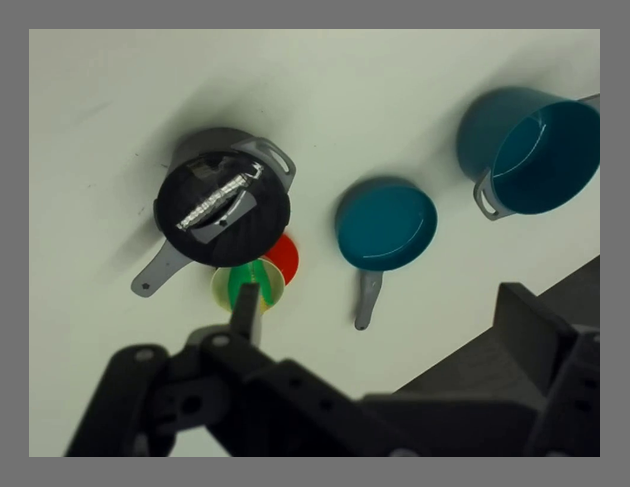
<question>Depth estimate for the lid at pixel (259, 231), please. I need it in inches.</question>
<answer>Somewhere near 15.2 inches.</answer>
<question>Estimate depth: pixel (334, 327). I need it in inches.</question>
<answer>About 23.0 inches.</answer>
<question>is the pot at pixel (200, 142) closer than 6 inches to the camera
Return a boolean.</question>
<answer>False</answer>
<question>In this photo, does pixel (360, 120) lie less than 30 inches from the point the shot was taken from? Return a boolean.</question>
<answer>True</answer>
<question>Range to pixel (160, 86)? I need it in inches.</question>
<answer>It's 15.4 inches away.</answer>
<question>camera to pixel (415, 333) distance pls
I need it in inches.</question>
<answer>Its depth is about 24.5 inches.</answer>
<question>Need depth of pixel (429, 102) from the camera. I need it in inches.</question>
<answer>It's roughly 17.8 inches from the lens.</answer>
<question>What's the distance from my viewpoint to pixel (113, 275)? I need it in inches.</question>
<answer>Around 18.8 inches.</answer>
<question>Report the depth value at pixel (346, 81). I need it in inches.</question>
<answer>Roughly 16.7 inches.</answer>
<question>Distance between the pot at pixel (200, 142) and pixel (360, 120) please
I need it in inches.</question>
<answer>Around 6.6 inches.</answer>
